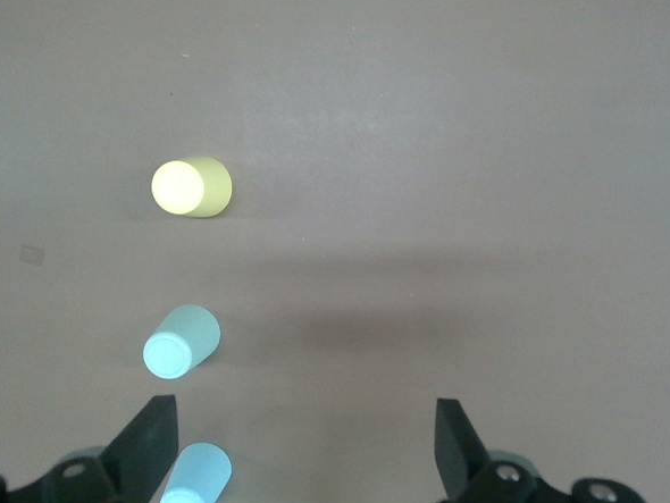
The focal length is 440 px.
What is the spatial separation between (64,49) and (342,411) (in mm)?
574

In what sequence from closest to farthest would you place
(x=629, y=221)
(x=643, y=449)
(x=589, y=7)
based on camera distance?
(x=589, y=7)
(x=629, y=221)
(x=643, y=449)

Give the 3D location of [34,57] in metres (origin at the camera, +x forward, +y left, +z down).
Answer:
(0.531, 0.365, -0.236)

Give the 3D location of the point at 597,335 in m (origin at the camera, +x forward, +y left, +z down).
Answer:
(0.564, -0.342, 0.109)

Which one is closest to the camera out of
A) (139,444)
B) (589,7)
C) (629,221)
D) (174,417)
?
(139,444)

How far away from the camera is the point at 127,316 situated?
580 mm

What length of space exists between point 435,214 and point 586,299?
0.740 feet

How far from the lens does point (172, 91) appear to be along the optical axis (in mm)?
533

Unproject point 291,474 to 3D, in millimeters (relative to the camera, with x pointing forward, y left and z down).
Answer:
(609, 61, 309)

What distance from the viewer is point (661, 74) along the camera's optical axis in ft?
1.680

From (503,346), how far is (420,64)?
0.371 metres

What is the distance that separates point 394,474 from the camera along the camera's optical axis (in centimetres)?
60.4

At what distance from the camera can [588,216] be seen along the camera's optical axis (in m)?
0.541

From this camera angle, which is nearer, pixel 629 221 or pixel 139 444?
pixel 139 444

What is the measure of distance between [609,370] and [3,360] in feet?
2.656

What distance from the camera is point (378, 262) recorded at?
1.831 ft

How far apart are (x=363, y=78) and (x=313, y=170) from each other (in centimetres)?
12.5

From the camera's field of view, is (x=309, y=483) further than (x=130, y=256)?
Yes

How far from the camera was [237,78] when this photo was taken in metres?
0.528

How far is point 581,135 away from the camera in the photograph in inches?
20.71

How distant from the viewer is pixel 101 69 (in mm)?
531

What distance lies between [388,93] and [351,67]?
54 mm

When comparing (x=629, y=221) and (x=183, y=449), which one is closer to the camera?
(x=629, y=221)
